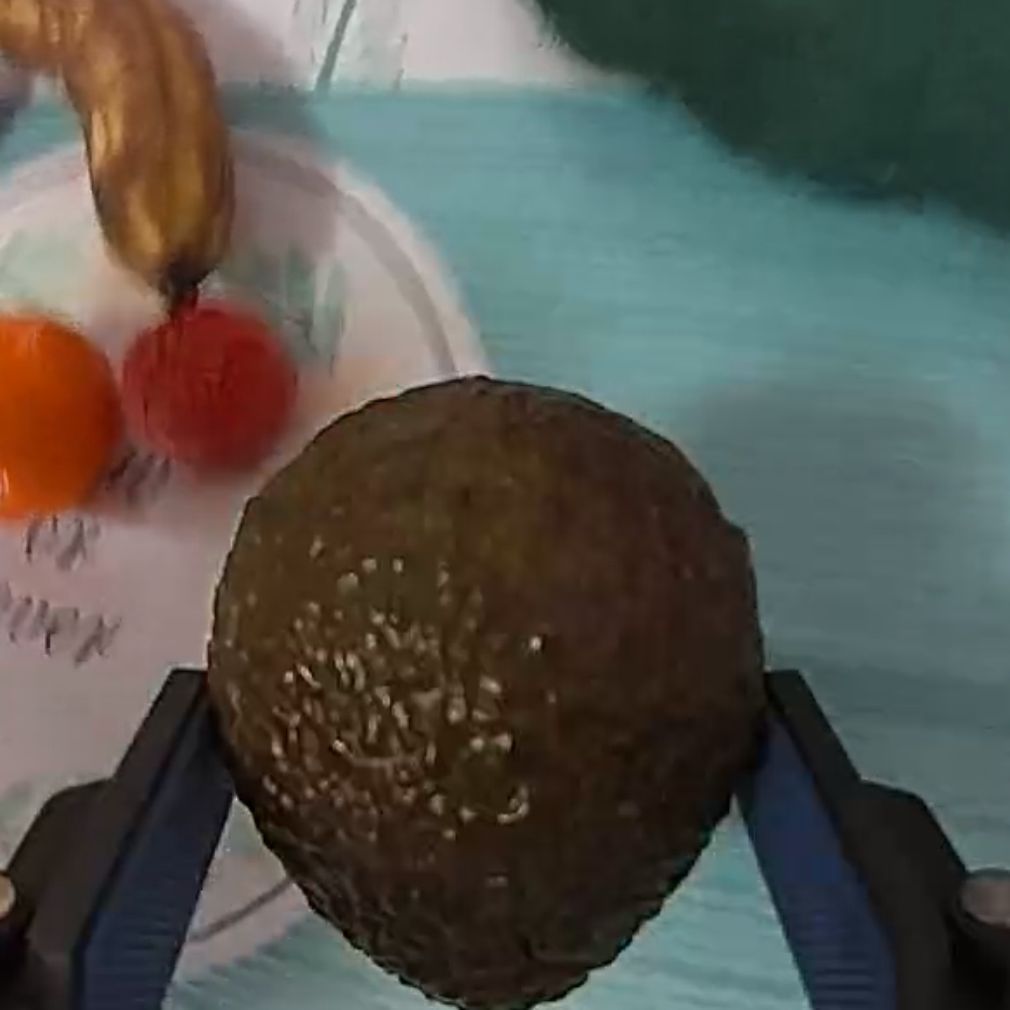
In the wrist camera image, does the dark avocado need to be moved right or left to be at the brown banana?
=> Left.
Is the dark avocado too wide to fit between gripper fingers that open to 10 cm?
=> No.
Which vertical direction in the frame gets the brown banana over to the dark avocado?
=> Down.
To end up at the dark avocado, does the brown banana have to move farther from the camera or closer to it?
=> Closer.
